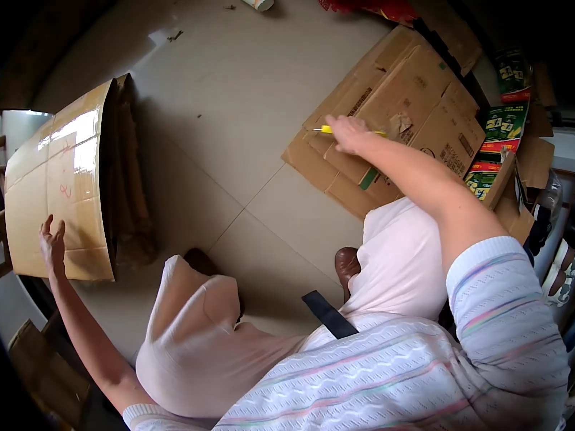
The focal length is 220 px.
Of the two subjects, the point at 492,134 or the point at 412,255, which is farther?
the point at 492,134

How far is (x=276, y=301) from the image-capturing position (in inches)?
23.77

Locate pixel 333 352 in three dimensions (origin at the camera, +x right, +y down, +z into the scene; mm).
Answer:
(50, 164, 224)

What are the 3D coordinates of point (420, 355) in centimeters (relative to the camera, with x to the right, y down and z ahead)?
(11.9, 13.4, 14.9)

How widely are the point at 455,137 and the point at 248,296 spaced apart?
0.787 meters

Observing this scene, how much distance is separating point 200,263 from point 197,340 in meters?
0.360

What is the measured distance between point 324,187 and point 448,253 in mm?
398

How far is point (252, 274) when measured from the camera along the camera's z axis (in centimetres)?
59.3

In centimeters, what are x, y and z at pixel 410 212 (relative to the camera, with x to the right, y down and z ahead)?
(18.5, -0.3, 29.9)

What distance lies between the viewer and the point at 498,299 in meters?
0.100

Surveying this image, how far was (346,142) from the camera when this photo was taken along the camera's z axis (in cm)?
38.9

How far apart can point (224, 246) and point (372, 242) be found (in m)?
0.385

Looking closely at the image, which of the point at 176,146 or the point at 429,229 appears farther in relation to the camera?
the point at 176,146

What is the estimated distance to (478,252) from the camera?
137 millimetres

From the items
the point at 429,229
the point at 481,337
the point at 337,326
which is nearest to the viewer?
the point at 481,337

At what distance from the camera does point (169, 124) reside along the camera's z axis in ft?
1.530

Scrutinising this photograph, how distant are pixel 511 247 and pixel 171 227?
2.147ft

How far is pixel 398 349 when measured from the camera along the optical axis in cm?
17.4

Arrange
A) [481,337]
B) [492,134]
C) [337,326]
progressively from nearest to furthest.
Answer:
[481,337], [337,326], [492,134]

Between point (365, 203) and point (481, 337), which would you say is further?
point (365, 203)

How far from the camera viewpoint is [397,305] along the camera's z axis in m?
0.310

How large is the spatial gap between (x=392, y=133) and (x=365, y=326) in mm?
454

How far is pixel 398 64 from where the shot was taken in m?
0.441
